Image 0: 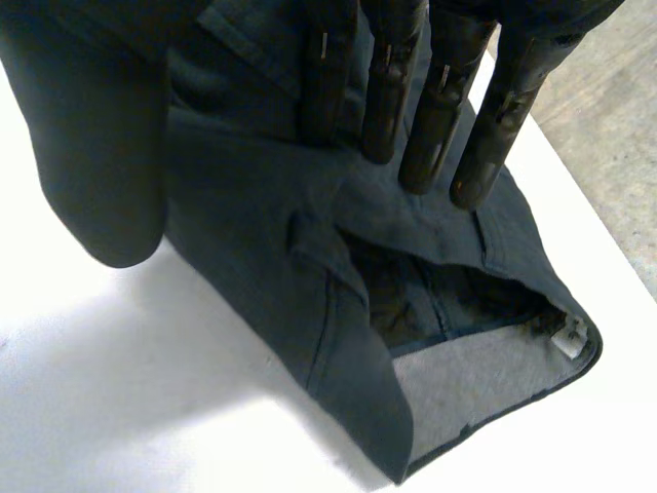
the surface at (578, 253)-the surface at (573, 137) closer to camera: the surface at (578, 253)
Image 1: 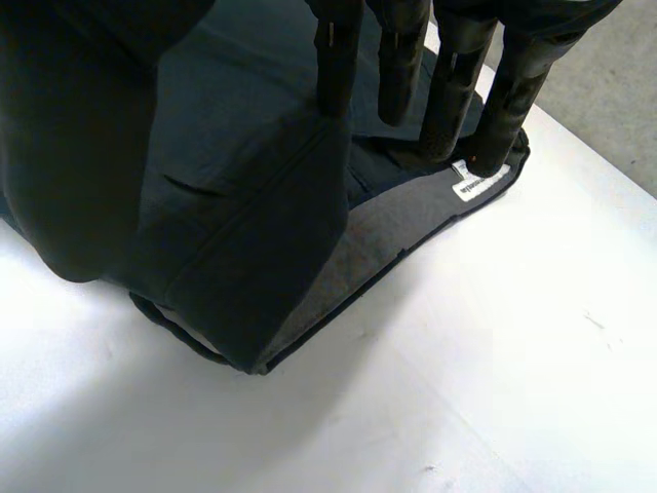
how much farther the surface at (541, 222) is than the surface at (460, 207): 52 millimetres
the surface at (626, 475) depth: 214 millimetres
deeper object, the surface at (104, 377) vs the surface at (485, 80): the surface at (485, 80)
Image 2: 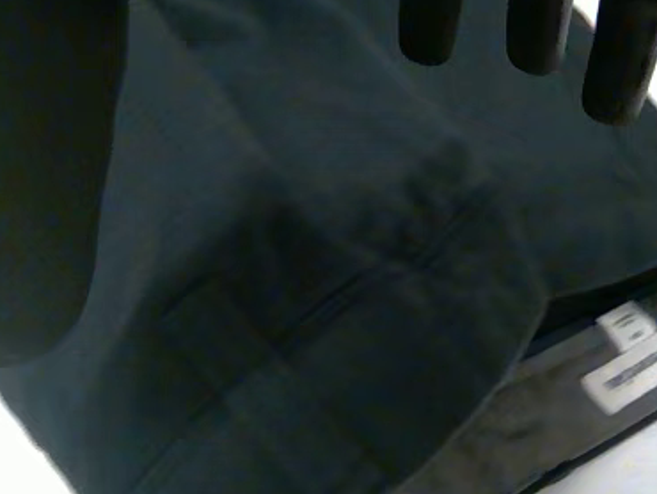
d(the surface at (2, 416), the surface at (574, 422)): 185 millimetres
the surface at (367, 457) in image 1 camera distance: 164 millimetres
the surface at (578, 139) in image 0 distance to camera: 579 millimetres
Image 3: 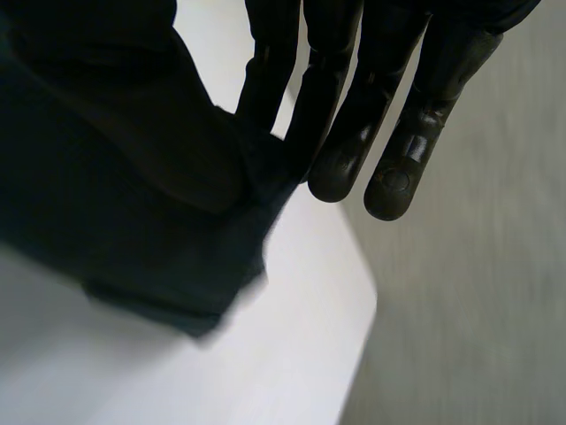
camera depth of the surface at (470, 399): 666 millimetres
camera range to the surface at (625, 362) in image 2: 251 millimetres
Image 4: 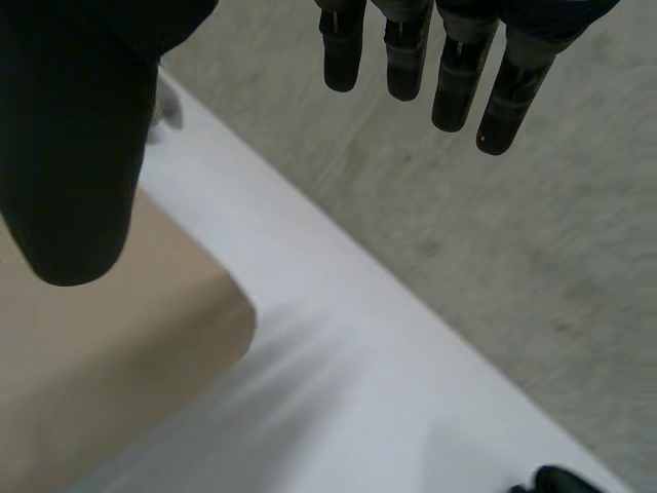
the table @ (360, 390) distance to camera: 346 millimetres
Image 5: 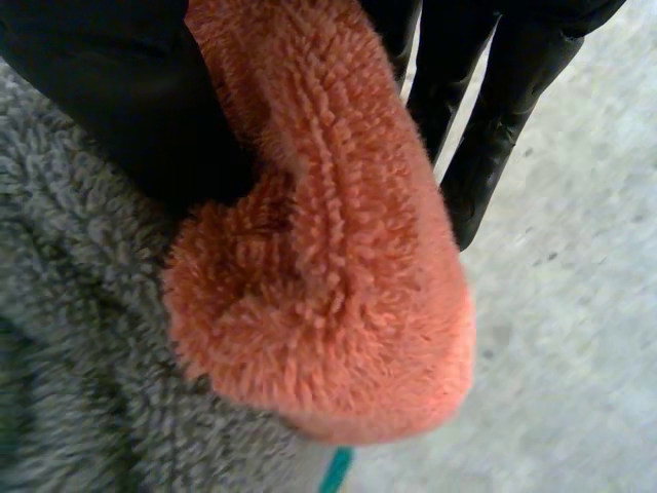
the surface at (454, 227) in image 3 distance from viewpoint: 607 millimetres
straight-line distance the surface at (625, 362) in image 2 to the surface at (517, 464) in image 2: 64 millimetres
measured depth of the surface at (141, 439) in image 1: 137 millimetres
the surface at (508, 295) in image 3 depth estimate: 595 millimetres
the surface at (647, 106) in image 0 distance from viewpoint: 519 millimetres
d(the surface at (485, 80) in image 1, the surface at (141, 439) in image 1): 584 millimetres
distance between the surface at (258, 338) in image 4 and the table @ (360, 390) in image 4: 100 millimetres
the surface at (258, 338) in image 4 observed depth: 322 millimetres
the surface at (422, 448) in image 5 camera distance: 479 millimetres
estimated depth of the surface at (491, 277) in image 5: 495 millimetres
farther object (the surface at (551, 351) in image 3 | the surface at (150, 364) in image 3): the surface at (551, 351) in image 3
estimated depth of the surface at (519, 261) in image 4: 555 millimetres
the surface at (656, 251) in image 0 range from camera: 513 millimetres
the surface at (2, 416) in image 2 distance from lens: 219 millimetres
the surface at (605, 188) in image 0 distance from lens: 554 millimetres
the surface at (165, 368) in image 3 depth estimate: 239 millimetres
